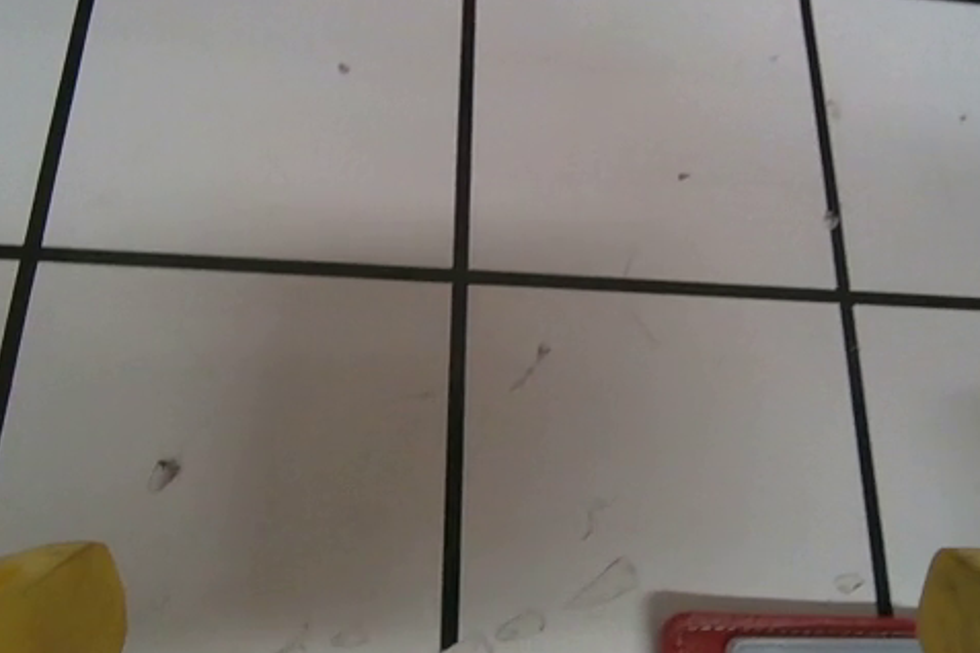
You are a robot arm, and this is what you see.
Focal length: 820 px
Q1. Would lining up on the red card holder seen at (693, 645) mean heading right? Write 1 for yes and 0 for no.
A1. 1

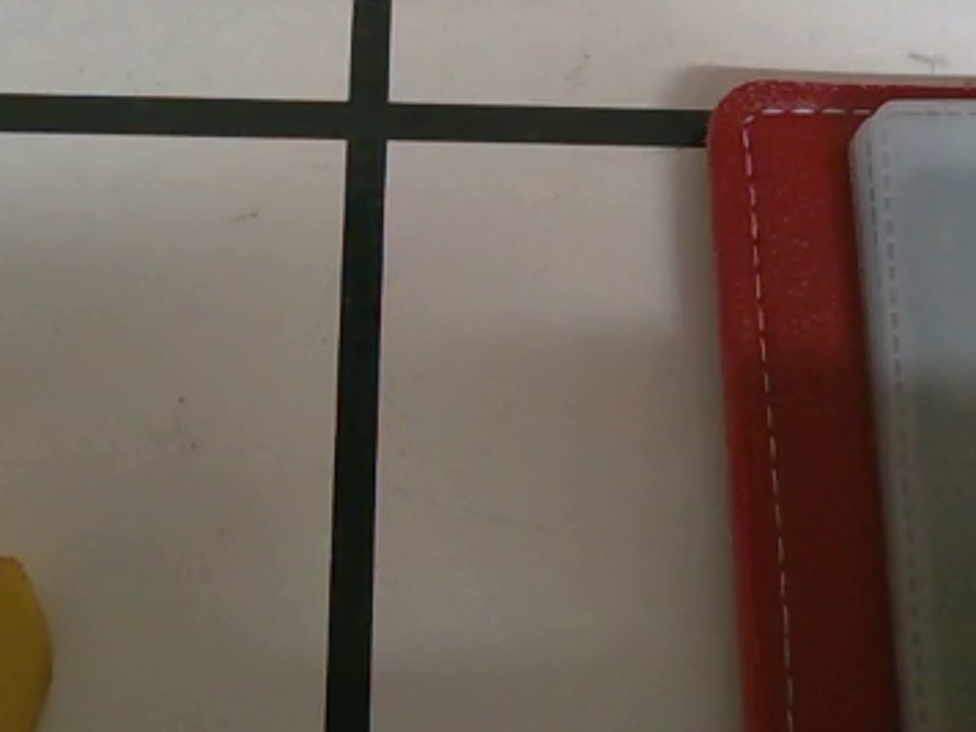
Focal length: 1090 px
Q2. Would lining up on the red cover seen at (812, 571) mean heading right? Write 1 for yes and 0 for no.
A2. 1

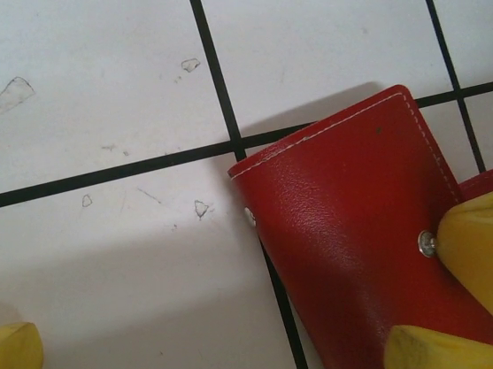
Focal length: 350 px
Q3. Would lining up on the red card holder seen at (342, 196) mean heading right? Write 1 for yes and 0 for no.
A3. 1

